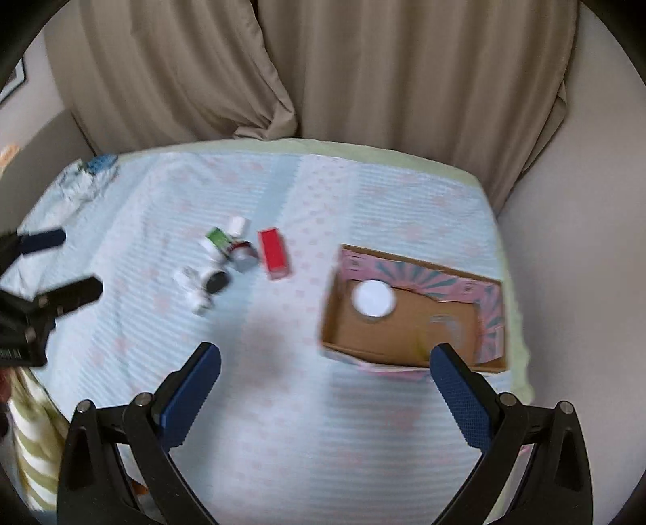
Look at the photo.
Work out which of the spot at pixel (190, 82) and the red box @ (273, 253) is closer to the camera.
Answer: red box @ (273, 253)
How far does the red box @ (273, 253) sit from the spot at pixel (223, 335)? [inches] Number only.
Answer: 7.5
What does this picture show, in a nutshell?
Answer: Black gripper jaws with blue pads are poised over a pale blue cloth holding small containers, a red box and an open cardboard box.
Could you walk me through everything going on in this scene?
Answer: A surface covered with a pale blue patterned cloth holds a cluster of small containers, a small red box and an open cardboard box with a round white-topped item inside. Black gripper jaws with blue pads reach in from the bottom, and another dark gripper shows at the left edge. Beige curtains hang behind.
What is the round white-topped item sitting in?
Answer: The open cardboard box
